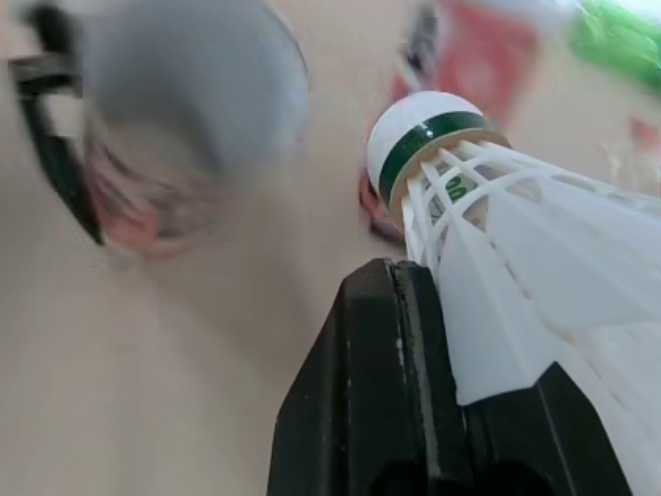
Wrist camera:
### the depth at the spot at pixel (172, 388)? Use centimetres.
26.5 cm

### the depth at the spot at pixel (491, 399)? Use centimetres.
6.1 cm

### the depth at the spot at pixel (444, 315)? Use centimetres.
7.3 cm

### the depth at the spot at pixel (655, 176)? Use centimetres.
50.8 cm

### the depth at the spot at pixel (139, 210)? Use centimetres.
26.5 cm

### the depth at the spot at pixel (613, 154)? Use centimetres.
52.0 cm

